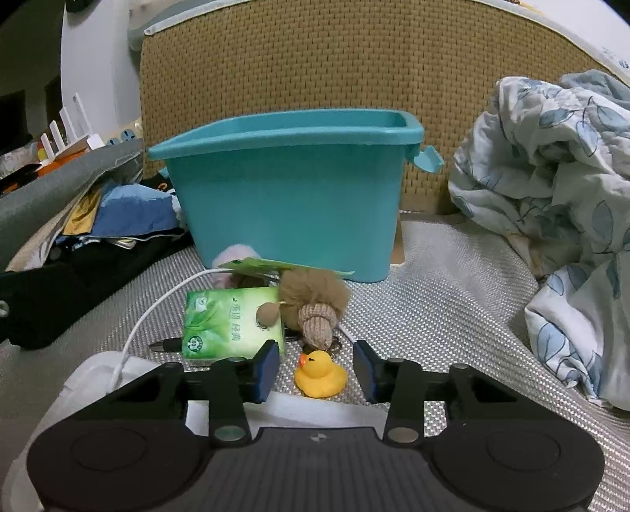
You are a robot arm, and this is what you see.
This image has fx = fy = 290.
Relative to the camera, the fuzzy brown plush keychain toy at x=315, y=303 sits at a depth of 0.207 meters.
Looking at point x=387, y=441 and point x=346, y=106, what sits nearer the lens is point x=387, y=441.
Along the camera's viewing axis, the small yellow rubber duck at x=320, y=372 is 0.184 meters out.
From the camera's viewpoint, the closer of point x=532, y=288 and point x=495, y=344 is point x=495, y=344.
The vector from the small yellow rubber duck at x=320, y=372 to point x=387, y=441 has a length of 0.132 meters.
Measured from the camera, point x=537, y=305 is 0.196 meters away.
